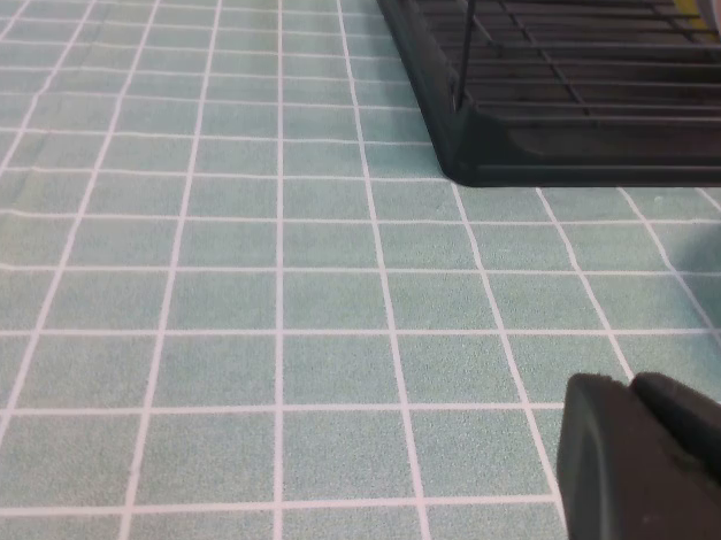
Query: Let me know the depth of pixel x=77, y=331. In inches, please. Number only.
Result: 12.0
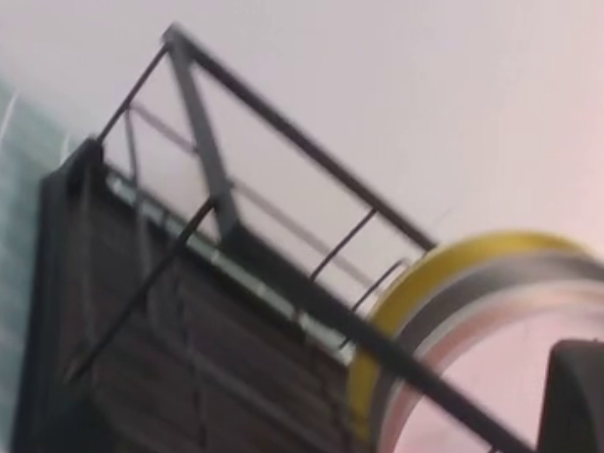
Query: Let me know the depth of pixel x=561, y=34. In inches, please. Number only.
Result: 31.7
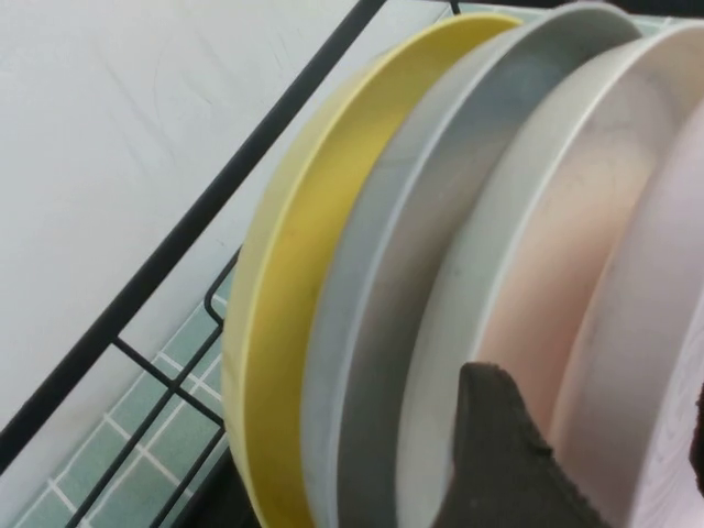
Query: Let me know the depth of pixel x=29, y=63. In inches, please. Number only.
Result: 12.9
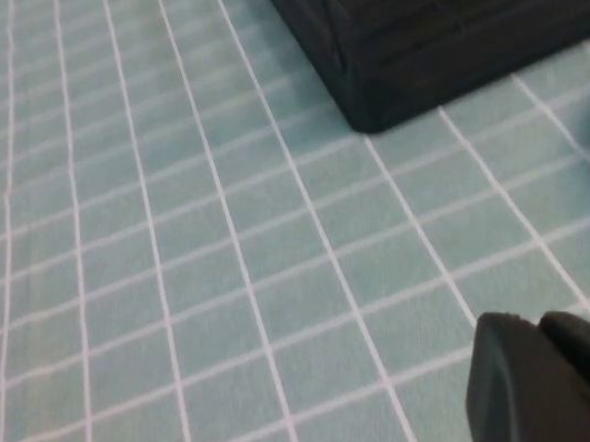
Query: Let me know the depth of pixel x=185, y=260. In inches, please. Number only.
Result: 16.6
